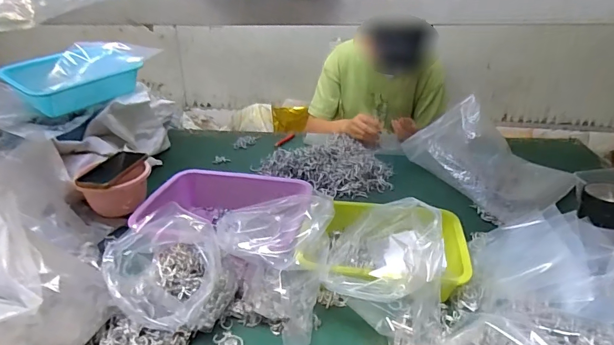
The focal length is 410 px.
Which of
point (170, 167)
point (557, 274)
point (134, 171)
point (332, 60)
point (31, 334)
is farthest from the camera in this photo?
point (332, 60)

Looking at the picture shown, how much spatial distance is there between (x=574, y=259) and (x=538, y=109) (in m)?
1.722

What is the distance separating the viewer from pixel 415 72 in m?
1.209

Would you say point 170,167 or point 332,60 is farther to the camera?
point 332,60

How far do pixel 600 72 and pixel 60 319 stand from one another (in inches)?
89.24

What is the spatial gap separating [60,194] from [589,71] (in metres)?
2.168

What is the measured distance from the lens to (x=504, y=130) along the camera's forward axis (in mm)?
2050

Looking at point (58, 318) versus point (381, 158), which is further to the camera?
point (381, 158)

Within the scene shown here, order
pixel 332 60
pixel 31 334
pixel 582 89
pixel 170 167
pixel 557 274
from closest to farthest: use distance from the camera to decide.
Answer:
pixel 31 334 < pixel 557 274 < pixel 170 167 < pixel 332 60 < pixel 582 89

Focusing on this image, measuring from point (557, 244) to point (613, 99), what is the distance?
70.82 inches

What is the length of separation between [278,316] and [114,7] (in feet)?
1.436

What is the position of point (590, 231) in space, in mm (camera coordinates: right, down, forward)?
(413, 86, 598)

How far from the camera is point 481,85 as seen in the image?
6.537 ft

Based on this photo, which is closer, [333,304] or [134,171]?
[333,304]

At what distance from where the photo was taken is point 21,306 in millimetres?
415

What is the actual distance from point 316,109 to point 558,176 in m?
0.732

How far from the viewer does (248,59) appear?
2034 millimetres

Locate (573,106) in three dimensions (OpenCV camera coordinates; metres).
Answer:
(1.304, -0.323, 2.008)

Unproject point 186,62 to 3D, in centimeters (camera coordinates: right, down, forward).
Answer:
(-61.5, -56.1, 209.9)

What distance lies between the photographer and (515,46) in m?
1.872

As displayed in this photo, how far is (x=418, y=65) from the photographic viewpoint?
1175 millimetres

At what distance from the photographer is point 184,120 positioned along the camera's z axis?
1.927m

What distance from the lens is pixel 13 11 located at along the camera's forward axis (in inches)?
15.59
